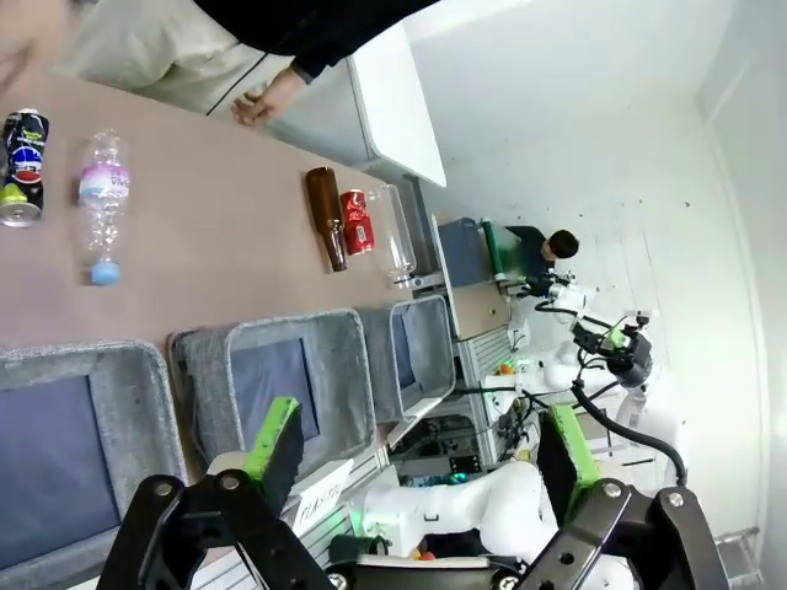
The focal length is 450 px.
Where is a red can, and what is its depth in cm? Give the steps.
Pixel: (354, 221)
Endpoints: (350, 190), (362, 252)
Size in pixels = √((362 - 350)² + (252 - 190)²) = 63 px
Actual size ≈ 12.8 cm
Depth = focal length · actual size / size in pixels = 450 · 12.8 / 63 = 91.4 cm
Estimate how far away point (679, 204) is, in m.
2.993
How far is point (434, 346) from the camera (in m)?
1.025
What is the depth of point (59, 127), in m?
0.378
